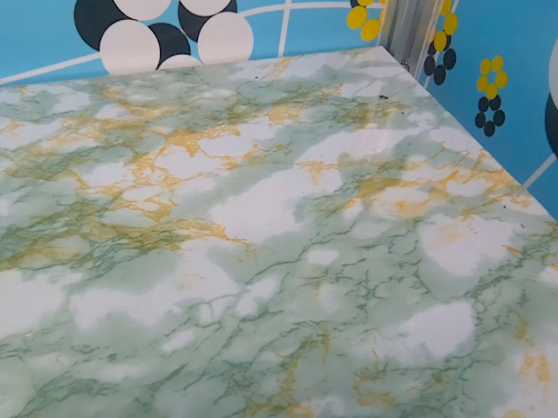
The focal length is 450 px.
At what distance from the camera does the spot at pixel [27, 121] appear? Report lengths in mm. about 322 millimetres
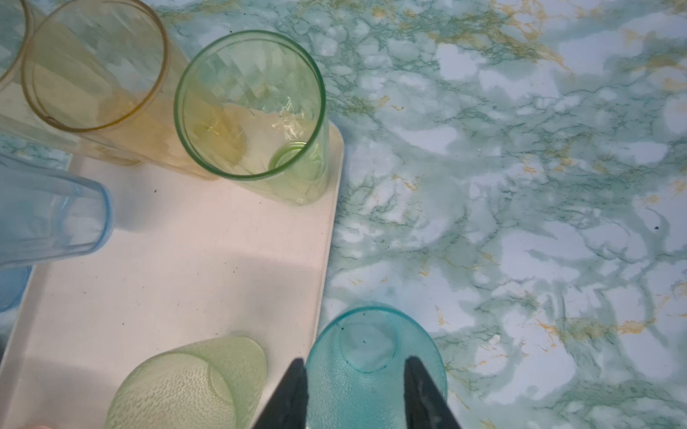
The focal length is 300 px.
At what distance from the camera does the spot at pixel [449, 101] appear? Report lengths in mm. about 317 millimetres
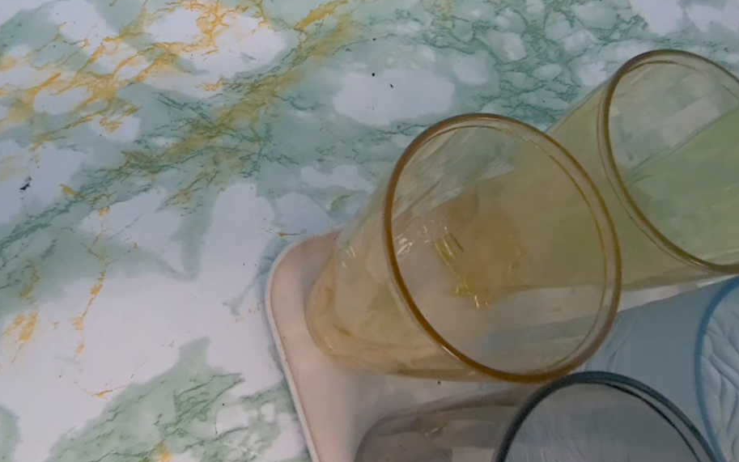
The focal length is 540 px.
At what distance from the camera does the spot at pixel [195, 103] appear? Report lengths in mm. about 312 millimetres
